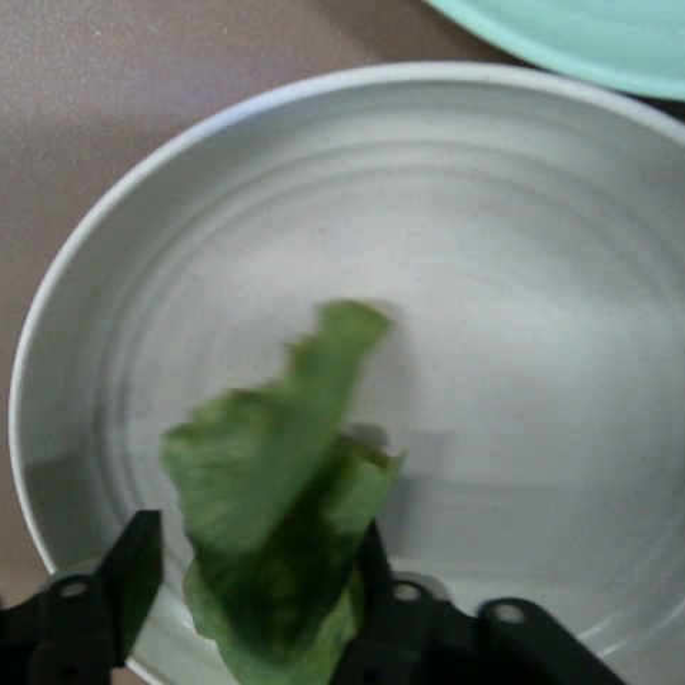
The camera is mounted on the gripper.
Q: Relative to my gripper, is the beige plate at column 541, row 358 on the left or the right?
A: right
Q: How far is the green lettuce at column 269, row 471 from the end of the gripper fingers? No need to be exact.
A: 5 cm
